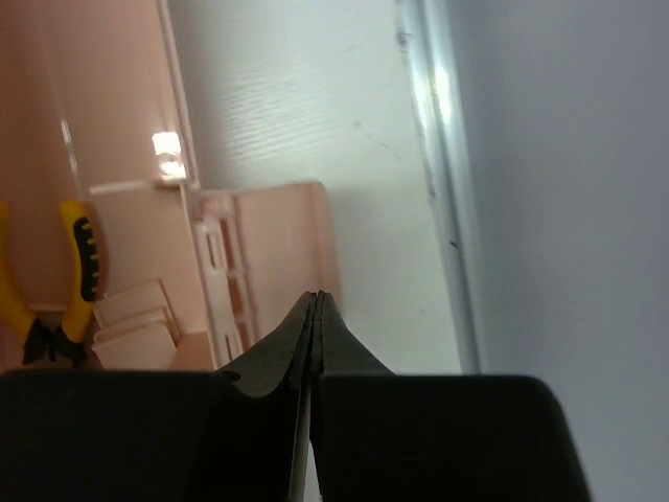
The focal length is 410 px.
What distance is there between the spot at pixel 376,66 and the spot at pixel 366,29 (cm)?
2.3 cm

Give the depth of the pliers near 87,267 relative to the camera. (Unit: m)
0.239 m

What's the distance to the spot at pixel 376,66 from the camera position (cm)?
26.5 cm

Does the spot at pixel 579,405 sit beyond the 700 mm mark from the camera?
No

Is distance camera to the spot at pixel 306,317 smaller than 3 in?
No

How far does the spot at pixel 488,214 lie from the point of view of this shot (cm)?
30.4 cm

